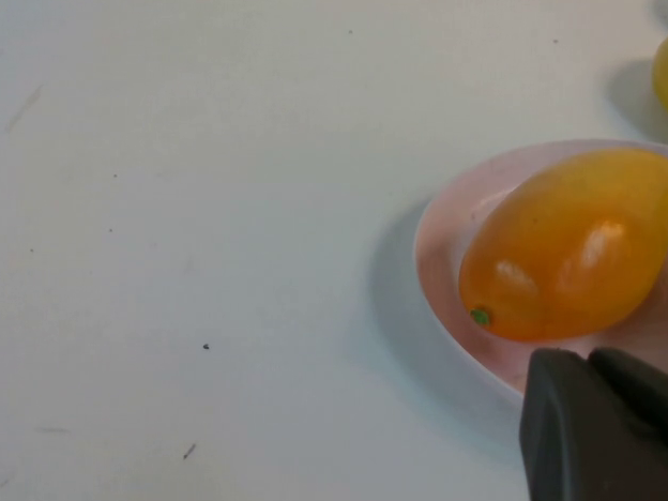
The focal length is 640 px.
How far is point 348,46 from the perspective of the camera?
1.666 ft

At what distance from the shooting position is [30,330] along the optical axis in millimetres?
304

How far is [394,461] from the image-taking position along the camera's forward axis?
0.239 meters

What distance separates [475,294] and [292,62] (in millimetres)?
298

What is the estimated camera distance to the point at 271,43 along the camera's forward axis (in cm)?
51.9

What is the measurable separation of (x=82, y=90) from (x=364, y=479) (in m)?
0.370

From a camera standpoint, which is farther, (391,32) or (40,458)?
(391,32)

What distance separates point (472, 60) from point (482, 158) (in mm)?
127

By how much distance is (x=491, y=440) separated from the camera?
0.798 feet

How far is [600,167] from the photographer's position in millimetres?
278

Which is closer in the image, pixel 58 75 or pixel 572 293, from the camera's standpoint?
pixel 572 293

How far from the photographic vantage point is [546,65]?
46.1 cm

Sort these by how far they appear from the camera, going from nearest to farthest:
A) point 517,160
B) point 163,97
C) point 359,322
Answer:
1. point 359,322
2. point 517,160
3. point 163,97

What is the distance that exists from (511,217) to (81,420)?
19.3 cm

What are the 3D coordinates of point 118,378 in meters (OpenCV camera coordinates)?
(-0.093, 0.055, 0.278)

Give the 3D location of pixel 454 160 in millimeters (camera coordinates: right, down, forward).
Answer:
(71, -53, 383)

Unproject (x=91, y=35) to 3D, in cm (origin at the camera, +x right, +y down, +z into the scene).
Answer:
(-20.3, -18.0, 54.8)

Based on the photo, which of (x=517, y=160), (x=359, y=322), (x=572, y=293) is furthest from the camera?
(x=517, y=160)

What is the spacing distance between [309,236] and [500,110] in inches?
6.55

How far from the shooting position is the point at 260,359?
28.1 cm

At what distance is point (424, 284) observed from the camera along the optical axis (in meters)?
0.294

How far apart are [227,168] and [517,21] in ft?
0.913

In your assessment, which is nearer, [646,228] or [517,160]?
[646,228]
